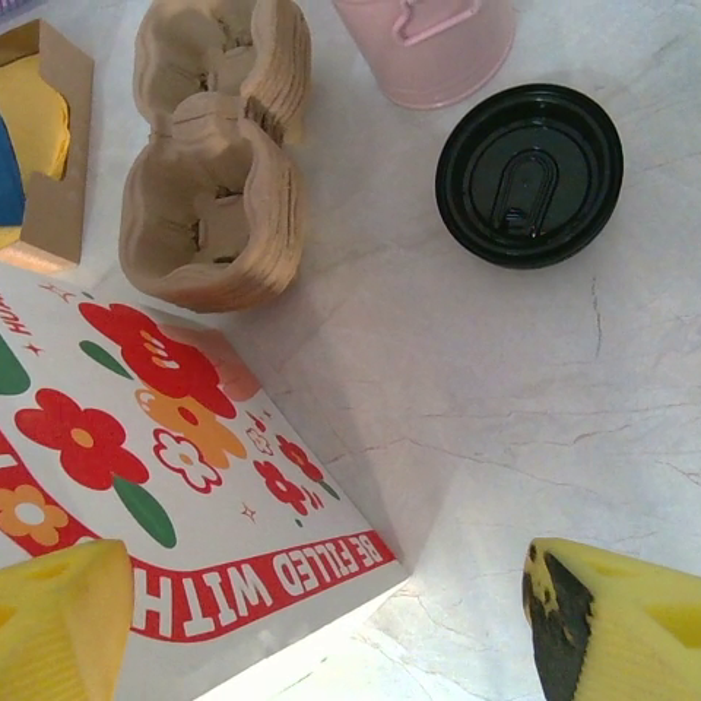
Prompt: how much sideways and how much vertical for the gripper to target the translucent pink cup
A) right 5.9 cm, up 8.2 cm
B) left 5.9 cm, up 8.2 cm
C) left 5.9 cm, down 8.2 cm
D) right 5.9 cm, down 8.2 cm
Response: A

Prompt: From the fingertips, how would one move along the gripper's axes to arrive at the black lid?
A) left 11.0 cm, down 2.7 cm, forward 24.8 cm
B) right 11.0 cm, up 2.7 cm, forward 24.8 cm
C) left 11.0 cm, up 2.7 cm, forward 24.8 cm
D) right 11.0 cm, down 2.7 cm, forward 24.8 cm
Response: B

Prompt: What distance separates the translucent pink cup from the camera?
A) 56.1 cm
B) 31.6 cm
Response: B

